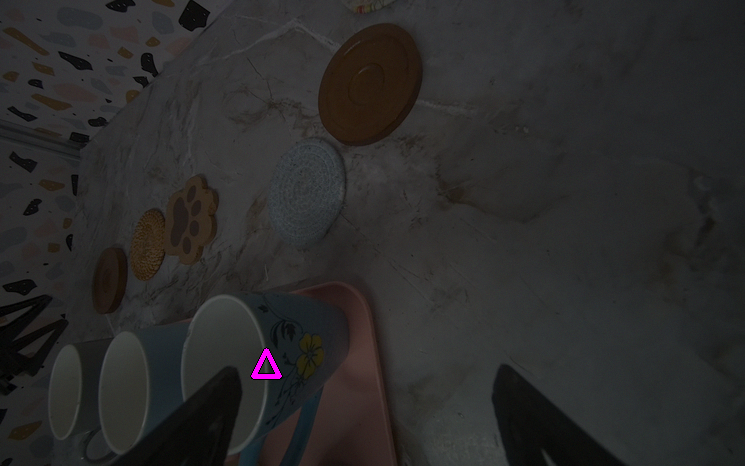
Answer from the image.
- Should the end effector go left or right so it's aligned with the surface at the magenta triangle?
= left
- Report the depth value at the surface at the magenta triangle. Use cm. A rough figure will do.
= 14
